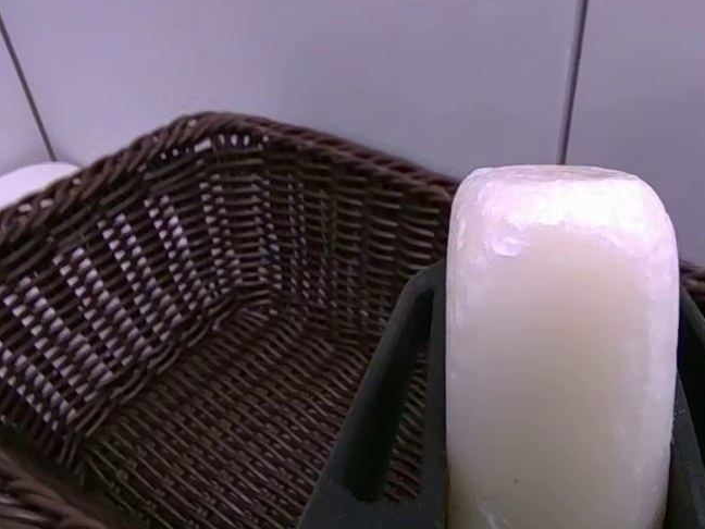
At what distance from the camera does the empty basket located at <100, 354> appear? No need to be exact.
roughly 14 inches

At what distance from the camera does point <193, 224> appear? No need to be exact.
roughly 15 inches

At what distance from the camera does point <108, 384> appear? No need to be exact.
roughly 14 inches

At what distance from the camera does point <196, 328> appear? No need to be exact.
roughly 15 inches

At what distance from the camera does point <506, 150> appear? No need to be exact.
roughly 11 inches

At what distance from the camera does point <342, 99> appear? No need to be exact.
roughly 14 inches

